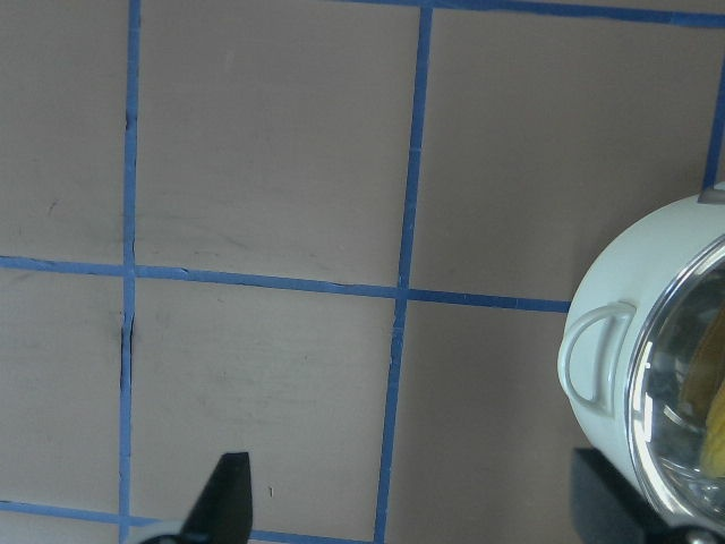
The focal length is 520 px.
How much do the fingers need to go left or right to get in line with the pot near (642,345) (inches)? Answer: 5.9 in to the right, approximately.
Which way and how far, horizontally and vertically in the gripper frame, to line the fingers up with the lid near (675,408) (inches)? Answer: You'd move 8.8 in to the right and 2.8 in down.
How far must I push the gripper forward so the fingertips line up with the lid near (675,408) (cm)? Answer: 23.3 cm along the approach axis.
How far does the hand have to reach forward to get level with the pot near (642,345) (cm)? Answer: Approx. 14.7 cm.
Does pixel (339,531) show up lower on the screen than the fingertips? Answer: Yes.
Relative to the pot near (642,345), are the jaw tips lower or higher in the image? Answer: In the image, the jaw tips appear lower than the pot near (642,345).
